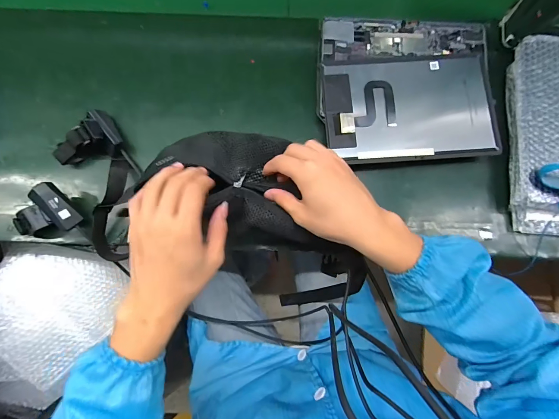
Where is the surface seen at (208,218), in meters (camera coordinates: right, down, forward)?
(-0.080, 0.010, 0.330)

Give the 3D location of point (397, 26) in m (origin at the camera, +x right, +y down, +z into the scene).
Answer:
(0.185, -0.286, 0.460)

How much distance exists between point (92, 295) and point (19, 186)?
0.229m

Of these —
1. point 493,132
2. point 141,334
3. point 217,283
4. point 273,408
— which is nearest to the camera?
point 141,334

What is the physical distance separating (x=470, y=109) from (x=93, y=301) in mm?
720

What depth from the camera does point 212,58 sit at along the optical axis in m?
0.487

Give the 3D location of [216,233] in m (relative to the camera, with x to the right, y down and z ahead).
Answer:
(-0.068, 0.026, 0.318)

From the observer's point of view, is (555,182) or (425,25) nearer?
(555,182)

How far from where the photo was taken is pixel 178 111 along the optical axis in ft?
1.550

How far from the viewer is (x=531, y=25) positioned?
1.356ft

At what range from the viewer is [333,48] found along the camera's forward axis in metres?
0.454

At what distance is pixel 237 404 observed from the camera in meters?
0.483

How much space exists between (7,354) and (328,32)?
729mm

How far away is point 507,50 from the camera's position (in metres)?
0.457

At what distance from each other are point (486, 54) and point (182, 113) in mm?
479

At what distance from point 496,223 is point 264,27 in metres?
0.476

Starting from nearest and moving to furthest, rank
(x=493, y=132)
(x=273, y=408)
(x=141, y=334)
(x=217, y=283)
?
(x=141, y=334) → (x=273, y=408) → (x=493, y=132) → (x=217, y=283)

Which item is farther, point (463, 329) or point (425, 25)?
point (425, 25)

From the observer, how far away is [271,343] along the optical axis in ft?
1.828

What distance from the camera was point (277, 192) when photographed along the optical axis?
347 millimetres

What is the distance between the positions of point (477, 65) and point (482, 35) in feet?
0.181

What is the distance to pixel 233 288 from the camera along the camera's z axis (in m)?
0.609
